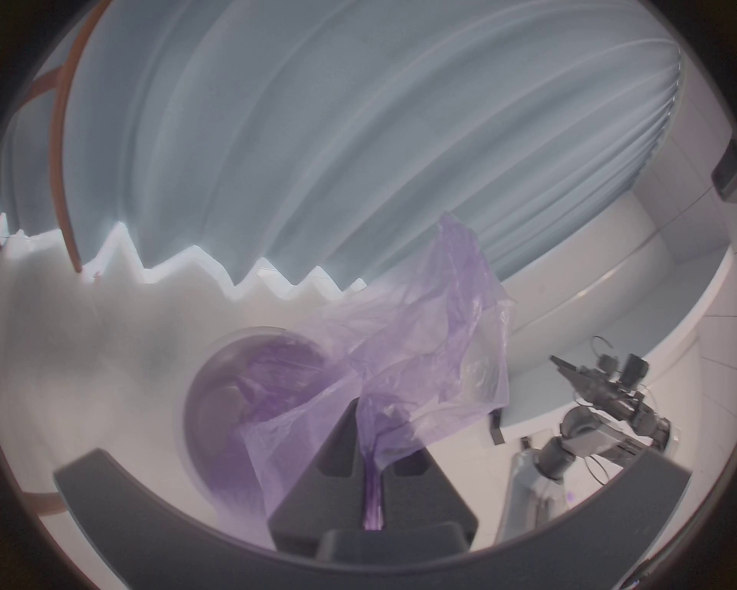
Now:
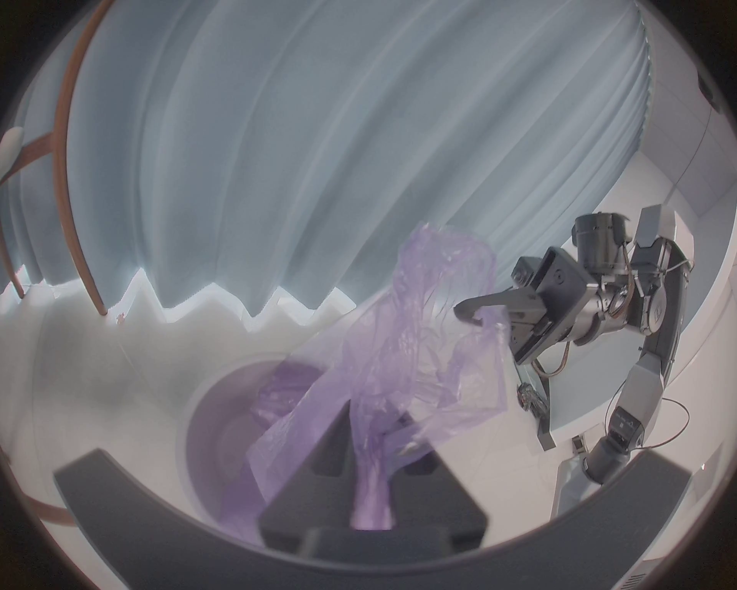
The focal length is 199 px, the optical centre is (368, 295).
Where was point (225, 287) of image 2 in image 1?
[209, 252]
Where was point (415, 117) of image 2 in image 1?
[431, 119]
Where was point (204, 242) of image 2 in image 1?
[195, 203]
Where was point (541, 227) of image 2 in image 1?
[520, 240]
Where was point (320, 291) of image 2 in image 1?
[304, 267]
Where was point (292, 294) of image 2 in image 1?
[275, 266]
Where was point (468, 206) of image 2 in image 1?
[457, 209]
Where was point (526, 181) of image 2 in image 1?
[516, 196]
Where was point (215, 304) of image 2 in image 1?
[196, 268]
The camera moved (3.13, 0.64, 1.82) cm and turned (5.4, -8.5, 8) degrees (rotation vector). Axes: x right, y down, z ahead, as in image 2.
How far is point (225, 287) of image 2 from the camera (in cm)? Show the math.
In image 1: (209, 252)
Lens distortion: too large to triangulate
Depth by eye ≈ 39.4 cm
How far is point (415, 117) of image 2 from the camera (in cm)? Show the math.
In image 1: (431, 119)
Lens distortion: too large to triangulate
Depth by eye ≈ 27.6 cm
